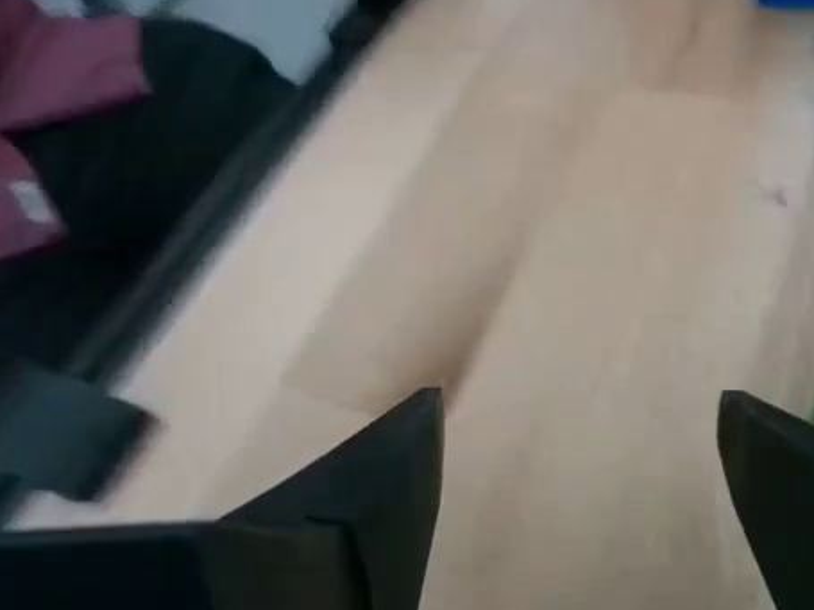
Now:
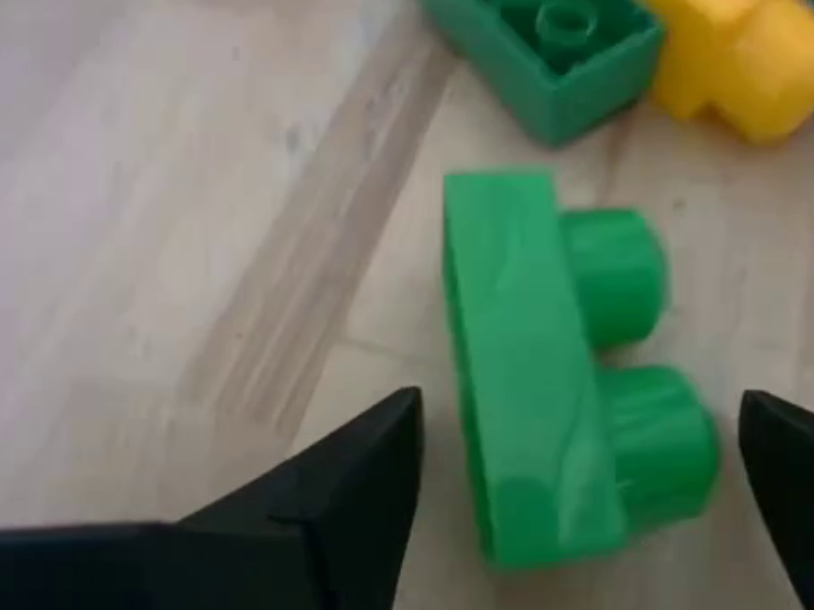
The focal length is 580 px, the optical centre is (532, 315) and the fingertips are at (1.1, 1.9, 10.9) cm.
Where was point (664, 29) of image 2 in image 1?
out of view
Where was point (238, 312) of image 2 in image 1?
[778, 340]
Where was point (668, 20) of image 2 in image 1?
out of view
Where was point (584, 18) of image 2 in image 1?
out of view
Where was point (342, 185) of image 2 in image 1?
out of view
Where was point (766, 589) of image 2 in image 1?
out of view
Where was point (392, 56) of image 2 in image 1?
out of view
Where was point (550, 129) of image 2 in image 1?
out of view
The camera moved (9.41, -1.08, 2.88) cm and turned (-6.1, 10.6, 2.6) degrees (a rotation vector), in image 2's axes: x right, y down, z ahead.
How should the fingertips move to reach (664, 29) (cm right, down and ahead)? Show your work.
In image 1: out of view, so can't triangulate
Depth by eye ≈ 12.3 cm
Right of the camera = (x − centre x) × depth ÷ focal length = (664 − 532) × 12.3 ÷ 580 = 2.8 cm
Down from the camera = (y − centre y) × depth ÷ focal length = (29 − 315) × 12.3 ÷ 580 = -6.1 cm
Offset = (right, down, depth) − fingertips = (2.8, -6.1, 12.3) − (1.1, 1.9, 10.9) = (1.7, -8.0, 1.4) cm
Would closing now pinch that exact spot? no
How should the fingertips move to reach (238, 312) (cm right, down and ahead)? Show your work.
In image 1: (778, 340)
Lens distortion: small
With the camera's turn undone = (778, 340) rotated by (6.1, -10.6, -2.6) degrees = (659, 270)
Shift in x = 659 − 238 = 421 px
Pixels from centre = 659 − 532 = 127 px
Depth = (focal length × move right − pixels from centre × move ahead) ÷ shift = (580 × 9.41 − 127 × 2.88) ÷ 421 = (5457.8 − 365.76) ÷ 421 = 5092.04 ÷ 421 = 12.1 cm
Right of the camera = (x − centre x) × depth ÷ focal length = (238 − 532) × 12.1 ÷ 580 = -6.1 cm
Down from the camera = (y − centre y) × depth ÷ focal length = (312 − 315) × 12.1 ÷ 580 = -0.1 cm
Offset = (right, down, depth) − fingertips = (-6.1, -0.1, 12.1) − (1.1, 1.9, 10.9) = (-7.2, -2.0, 1.2) cm
Would closing now pinch that exact spot? no
